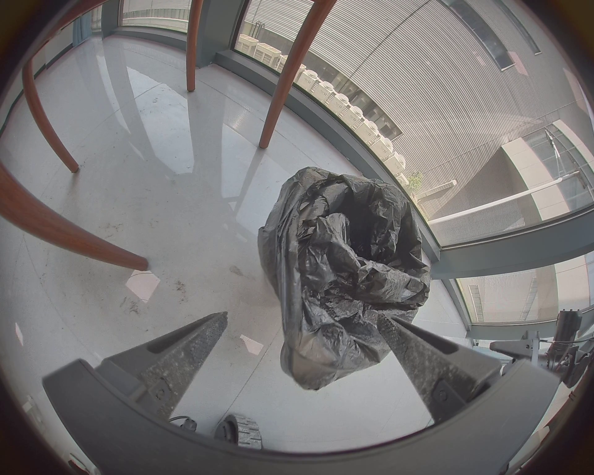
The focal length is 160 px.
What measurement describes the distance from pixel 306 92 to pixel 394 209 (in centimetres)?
60.8

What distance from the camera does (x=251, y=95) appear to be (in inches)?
17.45

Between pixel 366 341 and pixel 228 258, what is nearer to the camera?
pixel 366 341

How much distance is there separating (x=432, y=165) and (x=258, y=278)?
0.716 m

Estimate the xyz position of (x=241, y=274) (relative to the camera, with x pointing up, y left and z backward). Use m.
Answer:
(-0.080, 0.123, -0.339)

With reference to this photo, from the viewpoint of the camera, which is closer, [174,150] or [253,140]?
[174,150]

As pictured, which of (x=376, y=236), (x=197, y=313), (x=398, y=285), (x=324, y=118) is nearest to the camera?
(x=398, y=285)

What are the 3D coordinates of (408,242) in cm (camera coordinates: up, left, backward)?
(-0.6, -14.9, -18.9)

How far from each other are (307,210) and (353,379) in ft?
1.904

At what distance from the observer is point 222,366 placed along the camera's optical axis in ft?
0.908

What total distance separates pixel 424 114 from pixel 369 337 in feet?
2.112

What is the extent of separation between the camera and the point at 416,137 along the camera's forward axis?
0.430m

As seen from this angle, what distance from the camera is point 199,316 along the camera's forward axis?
0.285 m

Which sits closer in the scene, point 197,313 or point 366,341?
point 366,341

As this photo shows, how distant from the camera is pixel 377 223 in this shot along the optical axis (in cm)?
17.5

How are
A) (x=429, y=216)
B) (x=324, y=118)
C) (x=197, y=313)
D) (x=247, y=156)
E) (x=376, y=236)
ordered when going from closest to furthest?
(x=376, y=236) < (x=197, y=313) < (x=247, y=156) < (x=324, y=118) < (x=429, y=216)

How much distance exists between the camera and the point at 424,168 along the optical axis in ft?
1.631

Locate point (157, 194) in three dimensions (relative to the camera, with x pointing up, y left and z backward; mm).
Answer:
(97, 315, -286)

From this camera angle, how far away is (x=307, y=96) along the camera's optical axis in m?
0.487

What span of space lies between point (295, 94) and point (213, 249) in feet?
1.913

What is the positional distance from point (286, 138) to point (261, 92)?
0.242m

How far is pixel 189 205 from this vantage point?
0.315 meters

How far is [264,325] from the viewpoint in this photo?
0.337 metres
